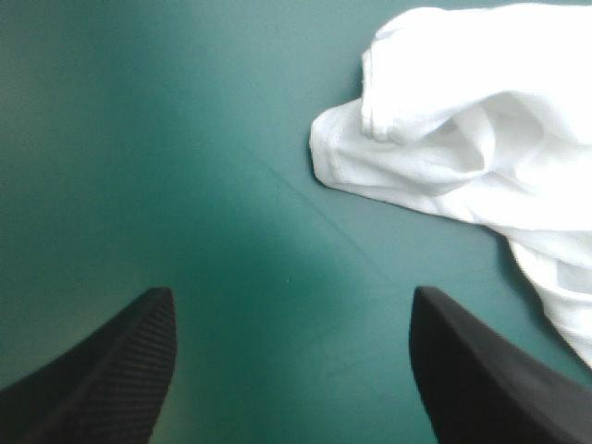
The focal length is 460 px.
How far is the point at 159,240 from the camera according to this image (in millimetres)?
227

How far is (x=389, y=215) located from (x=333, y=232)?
0.099 feet

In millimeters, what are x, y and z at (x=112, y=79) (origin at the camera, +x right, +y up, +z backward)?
(-92, 61, -235)

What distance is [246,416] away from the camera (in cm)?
22.0

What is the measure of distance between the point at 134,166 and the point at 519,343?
0.210 metres

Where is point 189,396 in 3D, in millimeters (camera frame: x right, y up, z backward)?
(-49, -94, -220)

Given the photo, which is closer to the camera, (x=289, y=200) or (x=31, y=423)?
(x=31, y=423)

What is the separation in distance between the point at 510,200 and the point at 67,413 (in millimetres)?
215

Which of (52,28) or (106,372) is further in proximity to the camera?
(52,28)

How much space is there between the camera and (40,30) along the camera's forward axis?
237 mm

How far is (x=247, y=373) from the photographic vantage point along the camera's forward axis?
0.222 meters

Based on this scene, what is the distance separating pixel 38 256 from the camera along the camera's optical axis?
0.224 m

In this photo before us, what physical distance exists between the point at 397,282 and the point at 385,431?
0.071 m

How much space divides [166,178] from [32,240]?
70 millimetres

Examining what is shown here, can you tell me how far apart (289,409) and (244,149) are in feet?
0.423

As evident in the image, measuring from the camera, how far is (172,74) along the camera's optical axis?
236 mm

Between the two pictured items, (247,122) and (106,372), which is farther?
(247,122)

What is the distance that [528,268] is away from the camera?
0.224 meters

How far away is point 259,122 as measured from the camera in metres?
0.235

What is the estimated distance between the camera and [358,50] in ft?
0.791

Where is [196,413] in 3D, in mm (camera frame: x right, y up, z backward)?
(-46, -102, -219)
